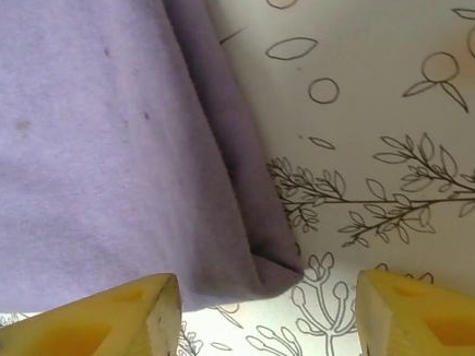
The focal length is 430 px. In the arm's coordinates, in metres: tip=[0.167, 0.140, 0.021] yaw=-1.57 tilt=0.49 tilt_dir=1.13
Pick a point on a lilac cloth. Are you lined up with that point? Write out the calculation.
Lilac cloth: at (86, 153)
Spot straight below the gripper: (286, 267)
Offset right in the picture ≈ -0.057 m
Offset up in the picture ≈ 0.024 m
Picture right, in the arm's axes = (cos(yaw), sin(yaw)) = (cos(-1.57), sin(-1.57)) = (0.001, -1.000)
Picture up, in the arm's axes = (-sin(yaw), cos(yaw)) = (1.000, 0.001)
Move = offset right × picture right + offset up × picture up = -0.057 × (0.001, -1.000) + 0.024 × (1.000, 0.001) = (0.024, 0.057) m
New position = tip + move = (0.167, 0.140) + (0.024, 0.057) = (0.191, 0.197) m
Distance to move = √(0.024² + 0.057²) = 0.062 m
Lined up (within 0.02 m)? 0.062 ≥ 0.02, so no
